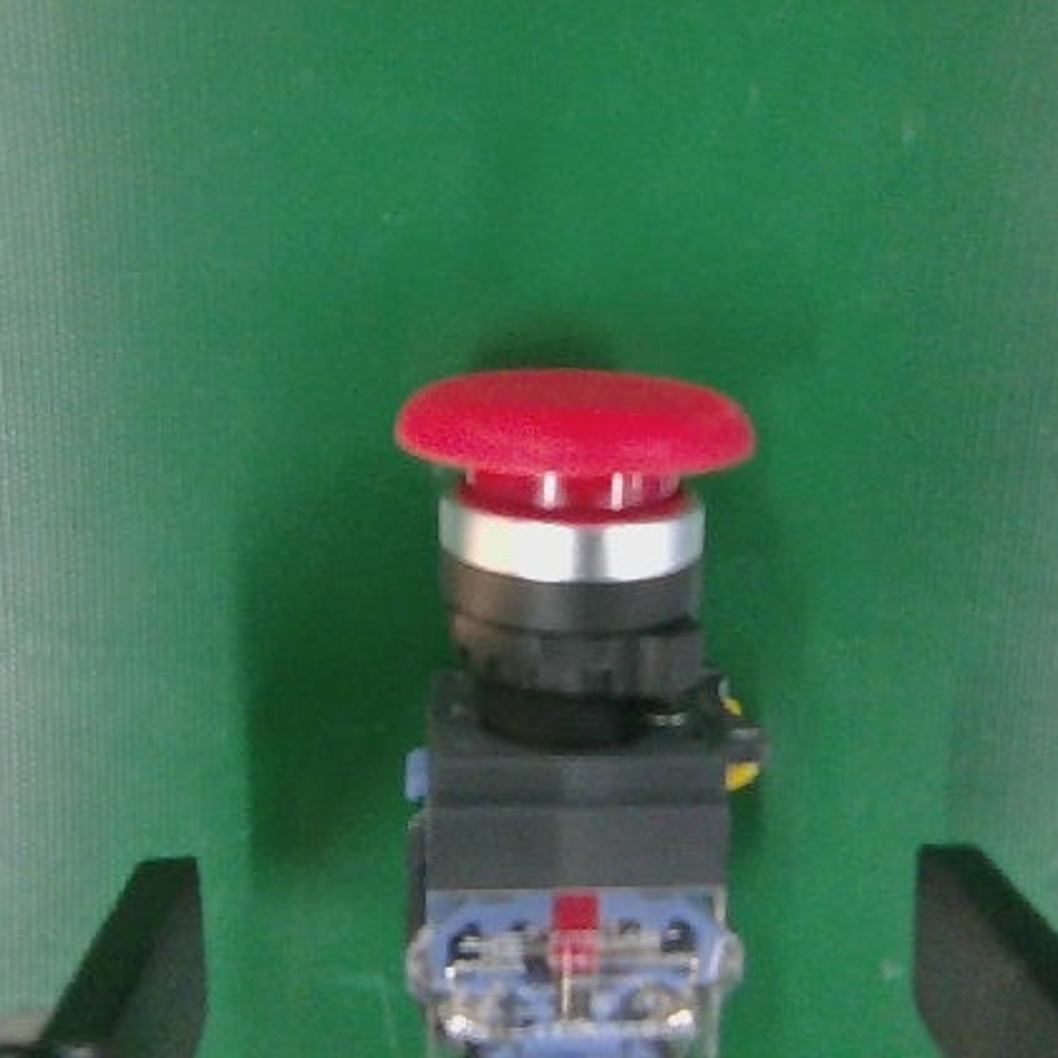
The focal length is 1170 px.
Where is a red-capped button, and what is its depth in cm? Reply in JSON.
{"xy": [540, 439], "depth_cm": 12.7}
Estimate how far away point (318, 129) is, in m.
0.144
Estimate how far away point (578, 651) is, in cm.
13.0
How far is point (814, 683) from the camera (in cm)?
15.7
